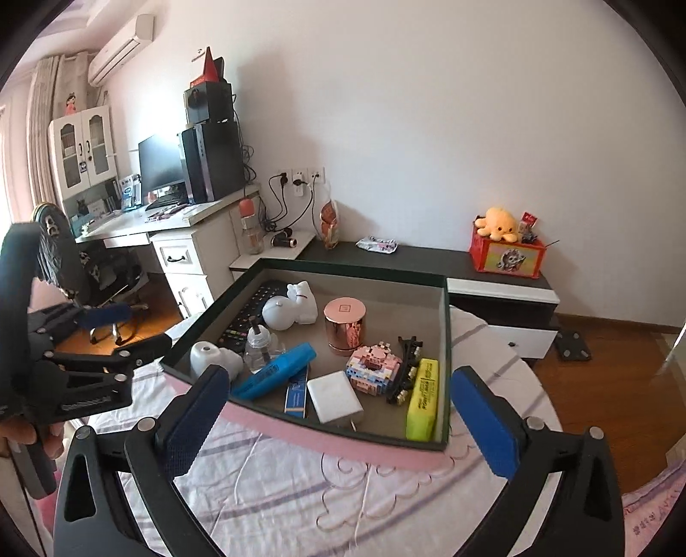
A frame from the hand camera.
[request] Before I do anything, I need to know how wide the copper tin near column 344, row 314 is. Use centimetres. Just the number.
[reply] 4.2
[request] I'm curious how long the copper tin near column 344, row 314 is. Use centimetres. Just the number.
[reply] 6.6
